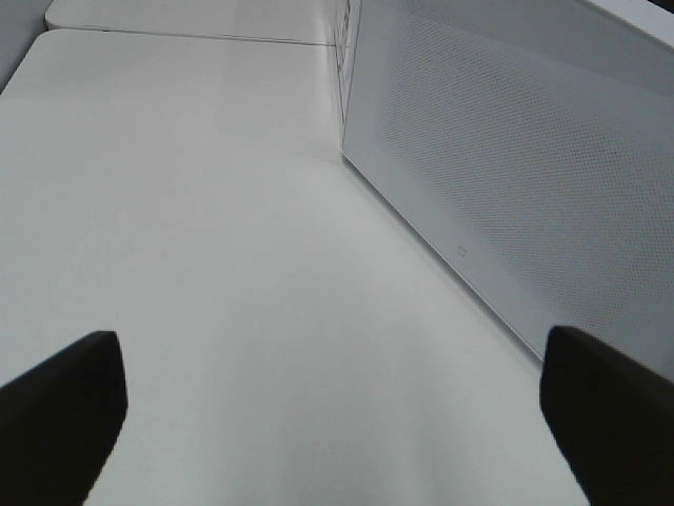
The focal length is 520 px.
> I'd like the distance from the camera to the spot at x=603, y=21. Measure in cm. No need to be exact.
Looks like 24 centimetres.
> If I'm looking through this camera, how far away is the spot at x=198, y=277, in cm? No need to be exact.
It's about 39 centimetres away.
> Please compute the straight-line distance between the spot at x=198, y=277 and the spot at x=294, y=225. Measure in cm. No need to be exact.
approx 9 centimetres
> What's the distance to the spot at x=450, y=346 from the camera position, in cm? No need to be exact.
Roughly 37 centimetres from the viewpoint.
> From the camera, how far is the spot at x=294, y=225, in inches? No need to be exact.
About 17 inches.
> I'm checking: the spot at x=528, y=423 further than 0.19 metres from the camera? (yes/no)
Yes
